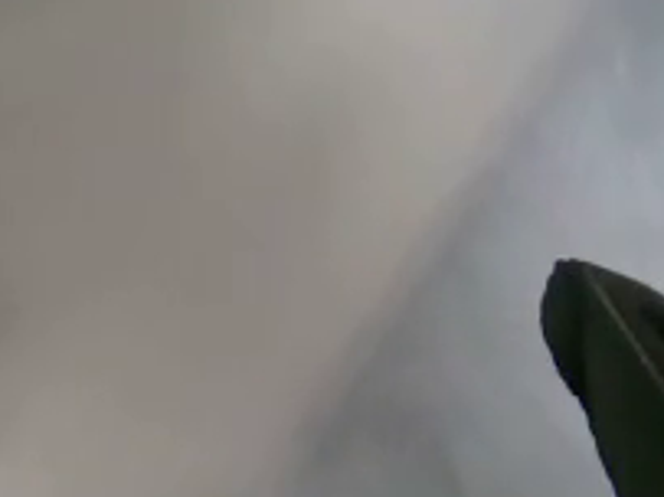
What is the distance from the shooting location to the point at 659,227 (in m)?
0.728

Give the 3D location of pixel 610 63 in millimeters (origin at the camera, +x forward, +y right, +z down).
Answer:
(751, 169, -117)

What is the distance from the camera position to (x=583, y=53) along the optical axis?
752mm

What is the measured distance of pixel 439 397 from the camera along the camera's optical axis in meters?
0.725

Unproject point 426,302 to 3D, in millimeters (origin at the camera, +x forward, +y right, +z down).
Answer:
(740, 58, 36)

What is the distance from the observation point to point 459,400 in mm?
723

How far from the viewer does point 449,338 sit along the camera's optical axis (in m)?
0.733

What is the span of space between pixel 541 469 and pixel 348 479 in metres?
0.118

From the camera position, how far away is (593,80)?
752 millimetres

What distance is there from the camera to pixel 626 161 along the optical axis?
0.741 meters

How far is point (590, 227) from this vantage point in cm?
73.6

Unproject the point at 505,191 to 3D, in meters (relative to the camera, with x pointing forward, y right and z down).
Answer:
(0.747, 0.106, -0.036)

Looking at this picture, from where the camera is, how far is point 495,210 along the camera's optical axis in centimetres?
74.6
